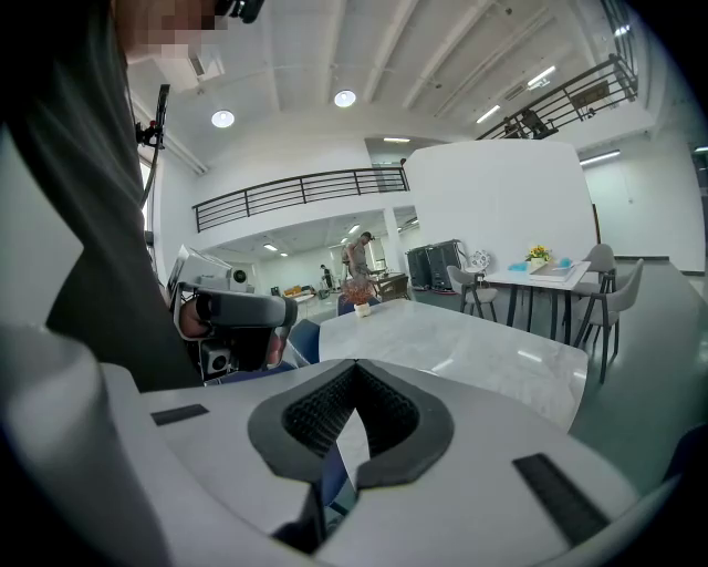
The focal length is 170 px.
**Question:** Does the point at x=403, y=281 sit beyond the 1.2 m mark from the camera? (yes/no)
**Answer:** yes

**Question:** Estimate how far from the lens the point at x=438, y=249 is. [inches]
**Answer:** 126.7 in

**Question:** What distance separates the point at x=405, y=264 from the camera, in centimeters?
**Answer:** 471.0 cm

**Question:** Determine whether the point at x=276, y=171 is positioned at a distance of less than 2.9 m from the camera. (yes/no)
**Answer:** no

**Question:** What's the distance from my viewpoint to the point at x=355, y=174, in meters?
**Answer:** 4.286 m

